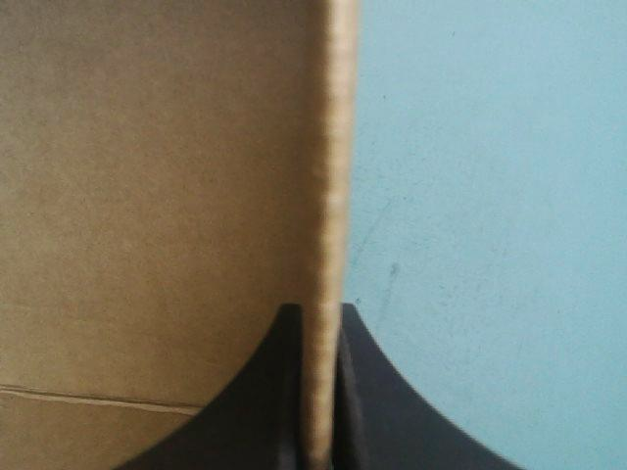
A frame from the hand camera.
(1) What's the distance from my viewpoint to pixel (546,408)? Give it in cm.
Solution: About 36.8 centimeters.
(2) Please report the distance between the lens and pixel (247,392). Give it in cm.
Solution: It's 8.0 centimeters away.
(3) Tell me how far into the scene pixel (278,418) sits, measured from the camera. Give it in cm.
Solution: Maybe 7.2 centimeters.
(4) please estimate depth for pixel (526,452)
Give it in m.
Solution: I'd estimate 0.360 meters.
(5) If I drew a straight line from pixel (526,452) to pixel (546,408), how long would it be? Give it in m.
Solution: About 0.035 meters.
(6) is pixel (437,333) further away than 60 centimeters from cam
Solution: no
